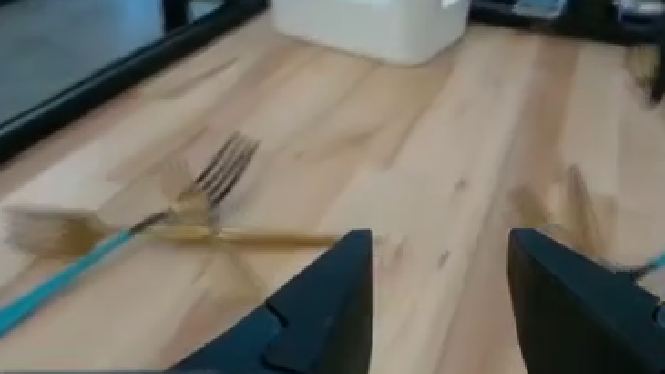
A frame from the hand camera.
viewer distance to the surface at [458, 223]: 37 centimetres
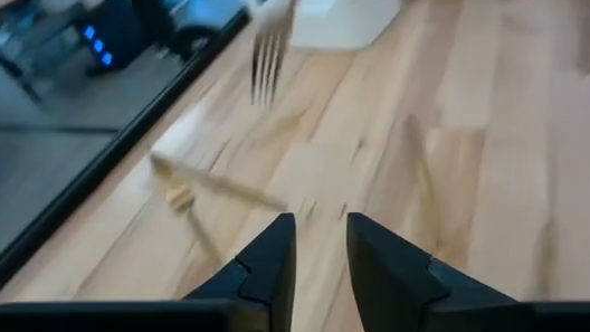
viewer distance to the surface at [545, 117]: 30 centimetres
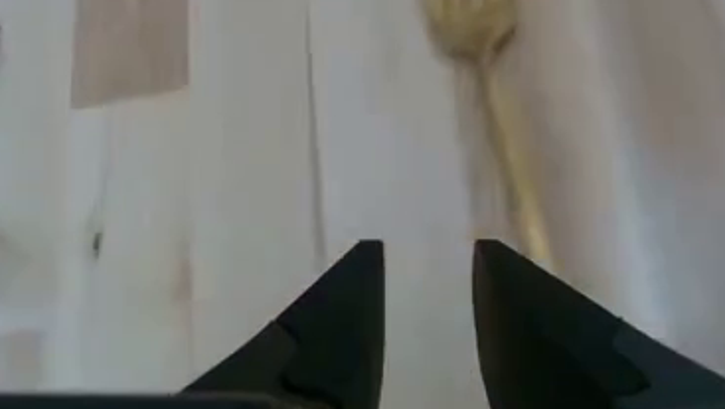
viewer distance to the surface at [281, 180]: 20 centimetres
